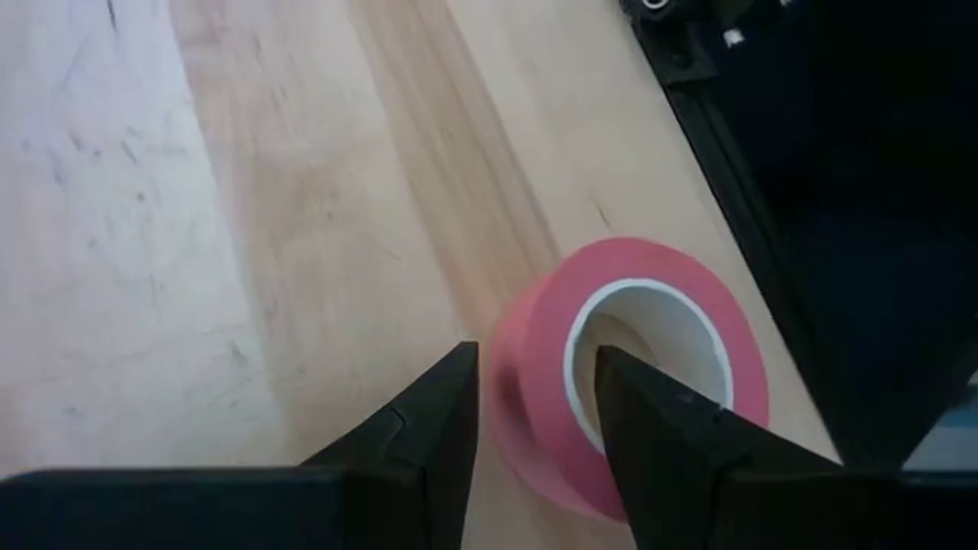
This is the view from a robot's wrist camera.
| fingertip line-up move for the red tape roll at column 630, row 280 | 1.9 cm right / 2.0 cm up |
